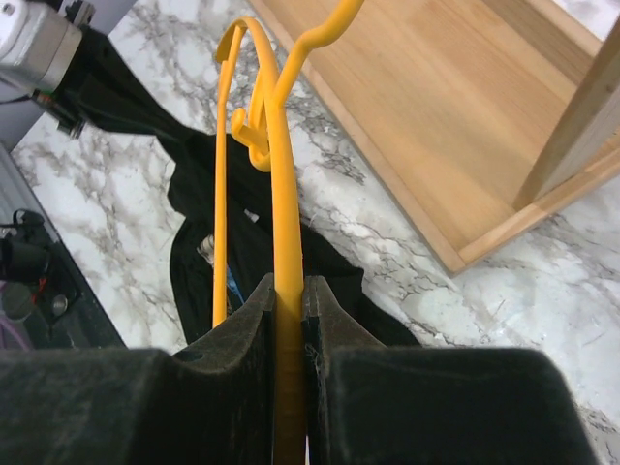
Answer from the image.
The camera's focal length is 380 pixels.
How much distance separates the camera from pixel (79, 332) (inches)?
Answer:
21.7 in from the camera.
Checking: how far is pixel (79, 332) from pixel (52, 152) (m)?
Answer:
Estimated: 0.322 m.
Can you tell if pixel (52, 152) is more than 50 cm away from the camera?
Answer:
Yes.
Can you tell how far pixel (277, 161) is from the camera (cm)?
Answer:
Close to 14.5 cm.
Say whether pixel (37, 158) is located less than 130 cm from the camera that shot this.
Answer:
Yes.
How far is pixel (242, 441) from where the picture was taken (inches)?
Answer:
2.5 in, roughly.
